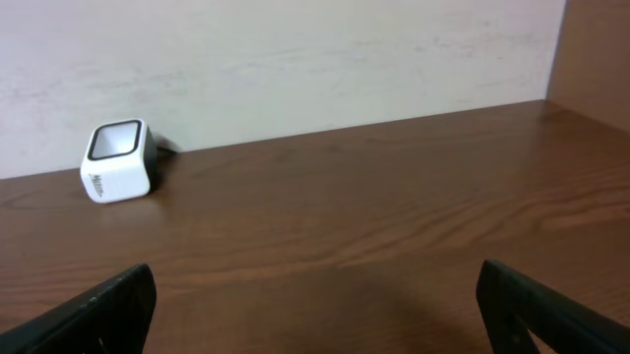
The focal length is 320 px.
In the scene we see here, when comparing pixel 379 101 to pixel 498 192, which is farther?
pixel 379 101

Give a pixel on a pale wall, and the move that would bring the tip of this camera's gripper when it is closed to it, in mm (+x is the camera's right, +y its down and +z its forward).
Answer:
(294, 59), offset (-29, -234, 450)

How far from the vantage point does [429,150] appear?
50.7 cm

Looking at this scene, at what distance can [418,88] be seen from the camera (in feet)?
1.983

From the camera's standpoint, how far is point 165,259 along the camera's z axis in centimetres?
35.4

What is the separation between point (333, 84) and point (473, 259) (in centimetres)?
38.3

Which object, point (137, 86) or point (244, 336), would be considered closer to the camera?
point (244, 336)

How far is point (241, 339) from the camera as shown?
0.856ft

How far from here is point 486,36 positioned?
1.893 ft

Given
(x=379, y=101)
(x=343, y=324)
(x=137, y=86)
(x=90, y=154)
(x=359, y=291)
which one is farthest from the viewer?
(x=379, y=101)

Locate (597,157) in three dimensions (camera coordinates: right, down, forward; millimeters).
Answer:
(398, -25, 442)

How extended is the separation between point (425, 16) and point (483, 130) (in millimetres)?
221

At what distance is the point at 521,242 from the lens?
0.321 metres

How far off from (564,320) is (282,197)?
0.383 meters

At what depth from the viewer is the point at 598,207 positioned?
0.353m

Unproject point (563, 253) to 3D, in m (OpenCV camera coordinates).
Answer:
(0.241, 0.074, 0.303)

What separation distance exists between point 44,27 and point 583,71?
34.98 inches

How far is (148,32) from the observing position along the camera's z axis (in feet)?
1.621
